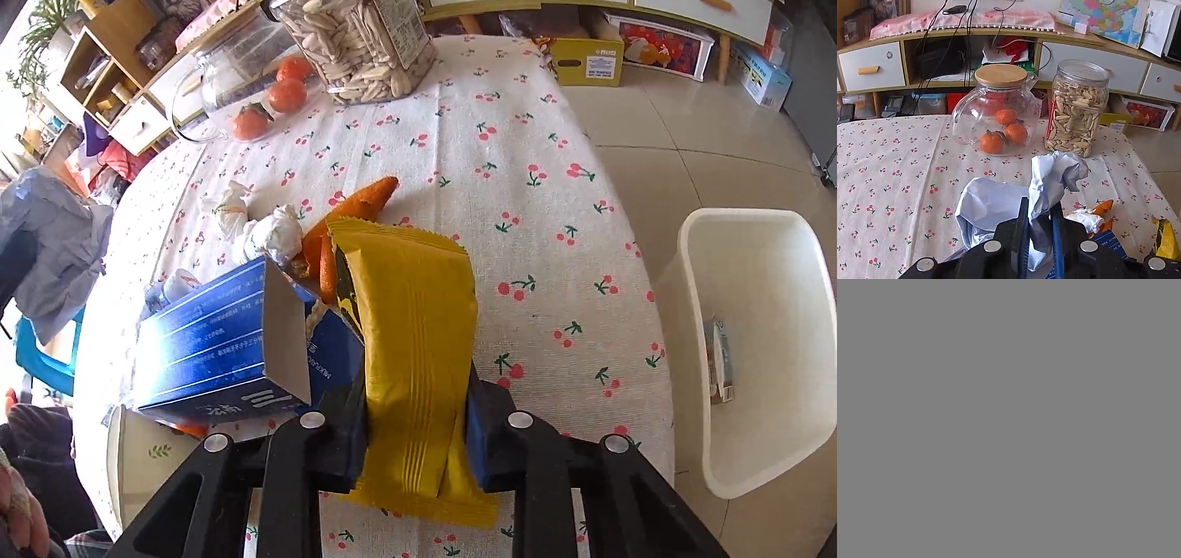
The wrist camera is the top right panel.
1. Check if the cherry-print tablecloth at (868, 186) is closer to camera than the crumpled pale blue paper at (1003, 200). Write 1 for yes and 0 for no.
0
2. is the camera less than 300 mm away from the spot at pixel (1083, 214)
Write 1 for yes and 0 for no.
1
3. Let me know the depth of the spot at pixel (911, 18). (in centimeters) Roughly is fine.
Approximately 77 cm.
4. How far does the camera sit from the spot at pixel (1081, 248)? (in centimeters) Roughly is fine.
That's 7 cm.
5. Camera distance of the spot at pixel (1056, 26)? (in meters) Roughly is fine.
Approximately 0.75 m.
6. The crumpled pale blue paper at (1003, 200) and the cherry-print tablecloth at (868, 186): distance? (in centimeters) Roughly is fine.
Approximately 29 cm.
